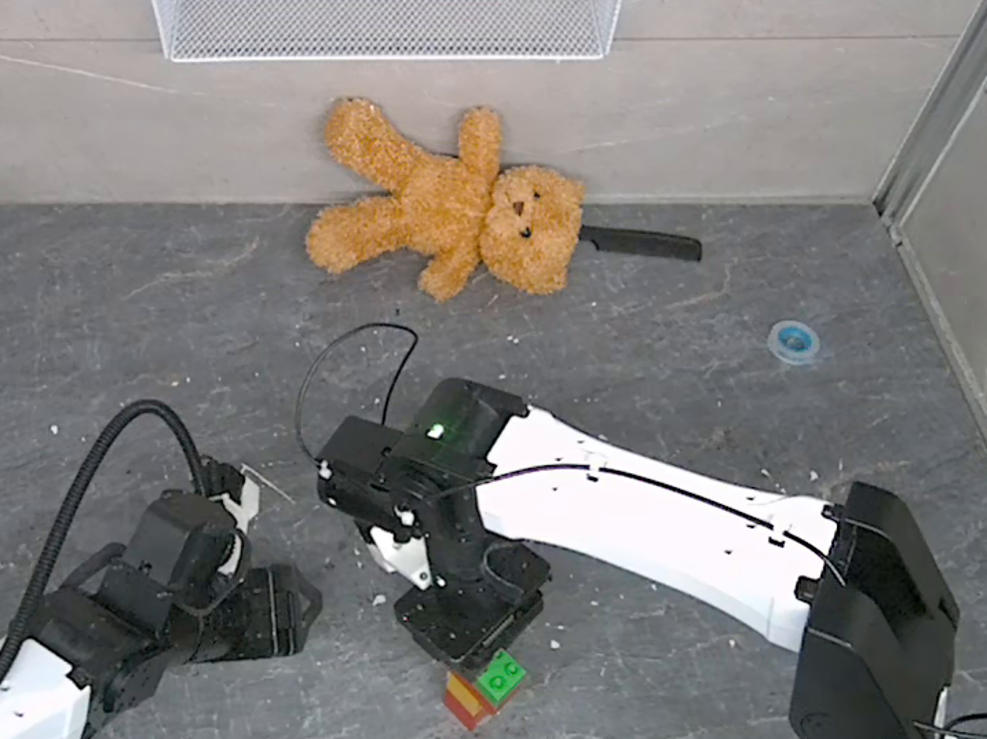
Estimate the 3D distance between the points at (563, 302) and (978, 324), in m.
0.470
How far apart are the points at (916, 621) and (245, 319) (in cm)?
76.0
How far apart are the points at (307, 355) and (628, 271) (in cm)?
39.1
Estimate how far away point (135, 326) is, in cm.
112.3
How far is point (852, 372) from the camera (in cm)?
108.2
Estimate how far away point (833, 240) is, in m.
1.211
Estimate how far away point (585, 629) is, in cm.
90.2
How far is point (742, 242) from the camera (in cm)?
120.5
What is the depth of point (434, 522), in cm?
58.0
